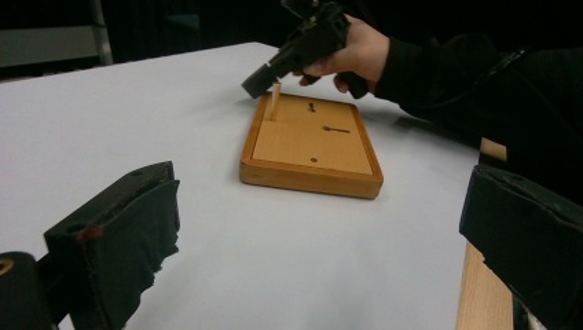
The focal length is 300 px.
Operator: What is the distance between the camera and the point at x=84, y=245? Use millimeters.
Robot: roughly 55 millimetres
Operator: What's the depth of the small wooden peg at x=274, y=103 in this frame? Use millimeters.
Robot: roughly 324 millimetres
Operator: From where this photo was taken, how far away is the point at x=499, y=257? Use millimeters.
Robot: roughly 79 millimetres
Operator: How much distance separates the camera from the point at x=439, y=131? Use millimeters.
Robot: roughly 403 millimetres
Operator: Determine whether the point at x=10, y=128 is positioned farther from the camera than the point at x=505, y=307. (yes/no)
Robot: yes
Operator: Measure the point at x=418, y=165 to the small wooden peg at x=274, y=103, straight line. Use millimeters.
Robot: roughly 168 millimetres
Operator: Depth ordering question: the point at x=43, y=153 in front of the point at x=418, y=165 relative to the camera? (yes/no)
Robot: yes
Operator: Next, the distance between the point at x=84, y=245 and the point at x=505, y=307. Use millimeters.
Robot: roughly 228 millimetres
